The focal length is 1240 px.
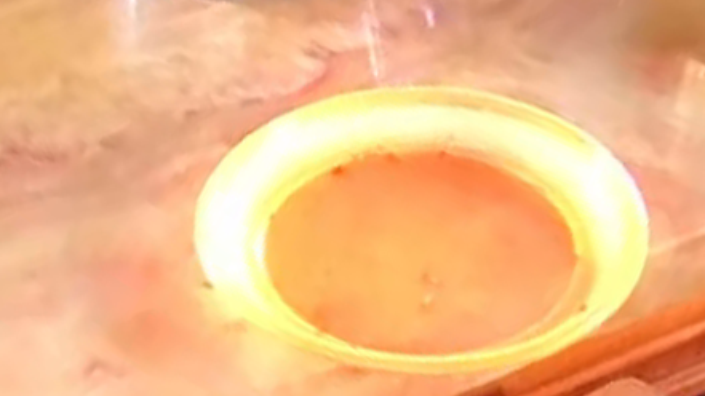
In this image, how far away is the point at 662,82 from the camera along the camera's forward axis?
808mm

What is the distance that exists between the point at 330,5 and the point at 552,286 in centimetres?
31.5

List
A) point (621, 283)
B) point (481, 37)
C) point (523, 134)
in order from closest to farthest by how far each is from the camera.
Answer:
point (621, 283) → point (523, 134) → point (481, 37)

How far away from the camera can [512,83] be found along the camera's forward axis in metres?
0.785

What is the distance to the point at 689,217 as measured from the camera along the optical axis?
68.4 cm

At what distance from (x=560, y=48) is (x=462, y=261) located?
22.6cm

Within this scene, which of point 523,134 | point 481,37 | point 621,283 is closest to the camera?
point 621,283

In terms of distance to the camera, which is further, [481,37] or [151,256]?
[481,37]

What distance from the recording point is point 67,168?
0.733 meters

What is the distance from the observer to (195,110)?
0.766 metres

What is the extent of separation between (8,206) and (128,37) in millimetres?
185

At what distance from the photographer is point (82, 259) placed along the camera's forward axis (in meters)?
0.660

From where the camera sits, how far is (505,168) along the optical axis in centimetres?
70.8

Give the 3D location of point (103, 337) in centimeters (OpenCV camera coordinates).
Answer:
(-12.4, 7.0, 61.1)

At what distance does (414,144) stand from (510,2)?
0.211 metres

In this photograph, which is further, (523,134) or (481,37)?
(481,37)

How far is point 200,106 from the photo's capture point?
77.0cm

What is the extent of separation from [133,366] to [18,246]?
12.0 cm

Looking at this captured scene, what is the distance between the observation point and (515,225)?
26.44 inches

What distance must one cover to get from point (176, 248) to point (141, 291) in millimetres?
36

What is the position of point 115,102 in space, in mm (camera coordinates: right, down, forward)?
(-148, -60, 773)

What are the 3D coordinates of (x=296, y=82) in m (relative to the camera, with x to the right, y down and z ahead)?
(-0.036, -0.074, 0.792)
